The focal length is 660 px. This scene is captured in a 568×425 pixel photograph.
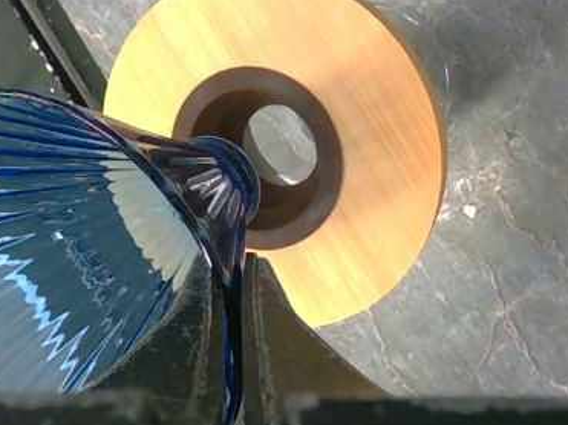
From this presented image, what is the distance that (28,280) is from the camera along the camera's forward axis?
0.546 ft

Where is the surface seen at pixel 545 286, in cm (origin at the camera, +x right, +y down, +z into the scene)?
(13.0, 3.7, 33.8)

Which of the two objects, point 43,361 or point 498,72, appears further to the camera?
point 498,72

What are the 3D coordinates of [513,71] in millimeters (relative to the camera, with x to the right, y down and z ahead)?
(107, -66, 313)

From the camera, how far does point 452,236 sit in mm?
349

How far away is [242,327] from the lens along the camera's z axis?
0.344 feet

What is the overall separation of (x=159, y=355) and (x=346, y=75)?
12.7cm

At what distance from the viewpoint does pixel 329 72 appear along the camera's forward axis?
0.645 ft

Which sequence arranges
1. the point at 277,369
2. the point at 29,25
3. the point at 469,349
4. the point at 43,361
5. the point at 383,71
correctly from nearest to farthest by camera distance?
the point at 277,369
the point at 43,361
the point at 383,71
the point at 469,349
the point at 29,25

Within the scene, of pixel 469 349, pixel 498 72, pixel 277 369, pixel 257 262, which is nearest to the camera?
pixel 277 369

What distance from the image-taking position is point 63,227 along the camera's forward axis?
165 millimetres

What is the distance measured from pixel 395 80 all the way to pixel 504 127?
0.15 meters

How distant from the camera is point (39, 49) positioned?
0.41 meters

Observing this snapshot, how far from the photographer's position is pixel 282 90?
0.667 feet

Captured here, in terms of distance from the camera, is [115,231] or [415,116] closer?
[115,231]

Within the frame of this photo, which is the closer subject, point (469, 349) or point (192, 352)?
point (192, 352)

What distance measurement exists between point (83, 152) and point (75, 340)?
0.05 m

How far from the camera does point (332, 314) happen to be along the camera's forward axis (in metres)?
0.22

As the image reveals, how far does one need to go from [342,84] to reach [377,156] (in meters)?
0.02

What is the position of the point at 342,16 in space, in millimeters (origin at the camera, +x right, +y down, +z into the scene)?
(17, -57, 190)

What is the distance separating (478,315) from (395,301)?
0.04 metres

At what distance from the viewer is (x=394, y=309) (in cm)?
37.4
